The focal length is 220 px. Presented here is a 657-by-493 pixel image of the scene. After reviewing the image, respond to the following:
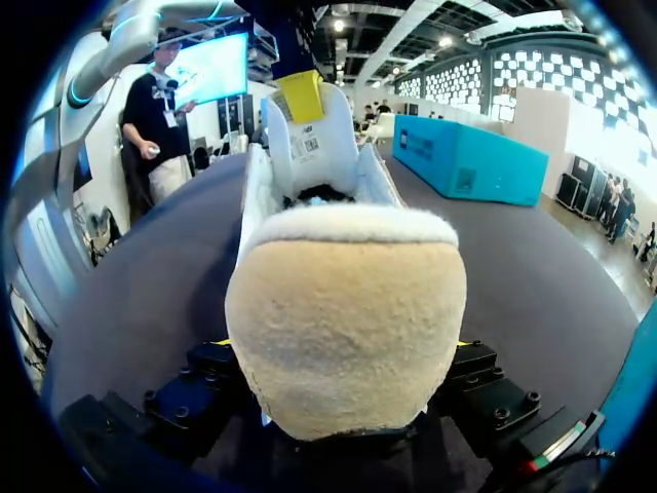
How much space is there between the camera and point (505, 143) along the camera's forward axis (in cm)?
28.2

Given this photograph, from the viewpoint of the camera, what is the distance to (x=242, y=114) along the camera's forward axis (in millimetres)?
3695

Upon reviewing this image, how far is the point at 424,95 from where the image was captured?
5055mm

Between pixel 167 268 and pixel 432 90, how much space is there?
748.5cm

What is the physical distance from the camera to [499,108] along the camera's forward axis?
3.853m

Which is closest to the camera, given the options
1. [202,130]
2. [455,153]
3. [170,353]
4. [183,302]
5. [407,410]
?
[407,410]

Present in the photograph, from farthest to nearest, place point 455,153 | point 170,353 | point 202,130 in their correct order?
point 202,130
point 455,153
point 170,353

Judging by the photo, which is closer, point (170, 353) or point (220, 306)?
point (170, 353)

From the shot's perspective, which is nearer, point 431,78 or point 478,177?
point 478,177

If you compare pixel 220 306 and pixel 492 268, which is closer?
pixel 220 306

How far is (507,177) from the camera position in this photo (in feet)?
1.066

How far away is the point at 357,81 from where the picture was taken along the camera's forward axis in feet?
17.123

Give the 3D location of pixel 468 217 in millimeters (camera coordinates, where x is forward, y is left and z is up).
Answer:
(298, -199, 56)

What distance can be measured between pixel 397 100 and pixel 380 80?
1.081 meters

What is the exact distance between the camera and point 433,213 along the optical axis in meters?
0.306

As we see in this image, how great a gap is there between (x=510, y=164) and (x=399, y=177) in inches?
9.84

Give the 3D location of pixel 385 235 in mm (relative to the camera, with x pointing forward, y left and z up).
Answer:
(49, -10, 4)

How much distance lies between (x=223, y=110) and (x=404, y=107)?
4779mm

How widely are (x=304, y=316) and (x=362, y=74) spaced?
756.5cm

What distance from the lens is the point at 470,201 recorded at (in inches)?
13.84

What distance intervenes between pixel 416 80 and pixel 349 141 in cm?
763.0

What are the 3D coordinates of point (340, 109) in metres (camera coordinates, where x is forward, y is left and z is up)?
(0.127, 0.002, 0.099)

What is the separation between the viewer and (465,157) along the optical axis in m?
0.304
